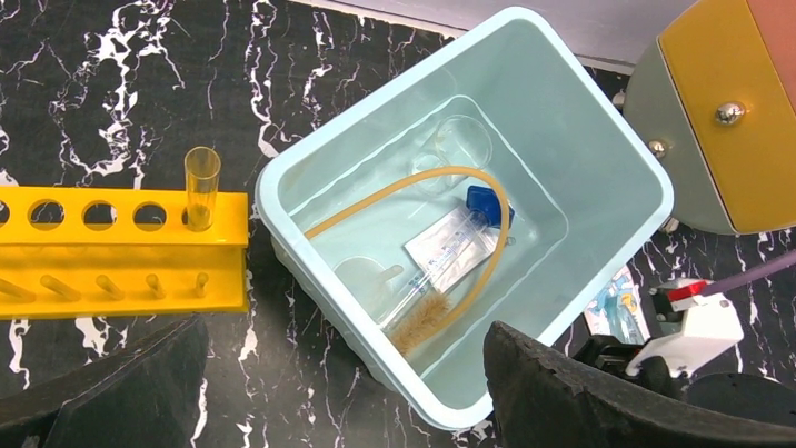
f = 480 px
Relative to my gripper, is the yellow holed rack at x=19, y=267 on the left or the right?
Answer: left
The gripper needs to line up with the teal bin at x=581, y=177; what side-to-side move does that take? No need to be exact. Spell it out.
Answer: right by twenty-two centimetres
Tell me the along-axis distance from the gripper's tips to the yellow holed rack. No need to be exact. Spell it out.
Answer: fifteen centimetres
